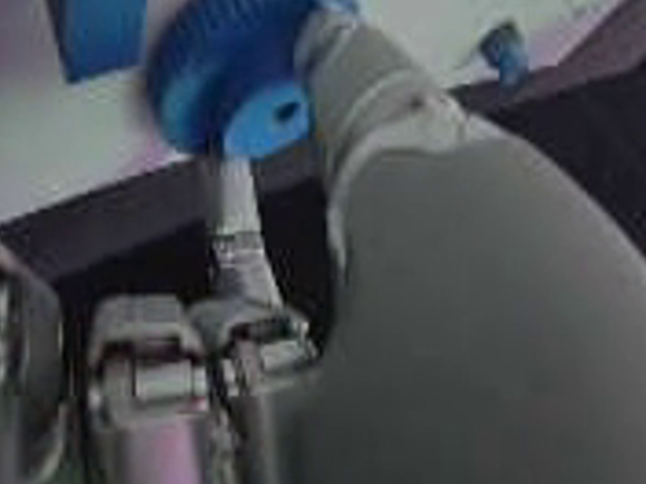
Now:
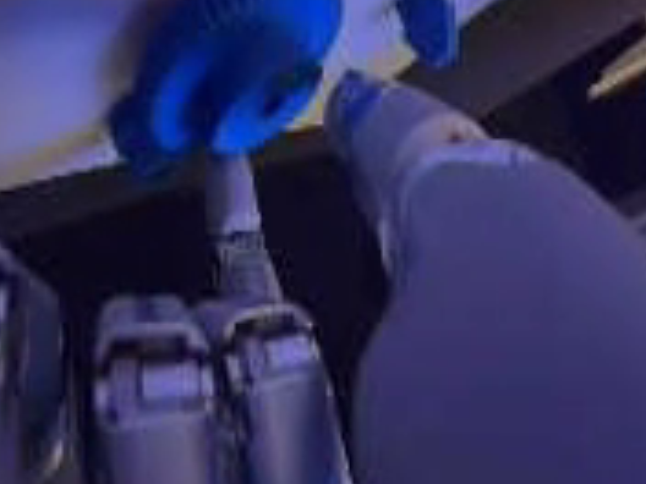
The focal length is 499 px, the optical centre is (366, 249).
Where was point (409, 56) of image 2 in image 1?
out of view
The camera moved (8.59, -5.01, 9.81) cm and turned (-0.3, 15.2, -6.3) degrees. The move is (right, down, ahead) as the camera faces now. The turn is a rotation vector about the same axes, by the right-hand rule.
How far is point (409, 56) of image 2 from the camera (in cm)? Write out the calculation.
Same point in image 1: out of view, so can't triangulate
Depth by eye ≈ 25.5 cm
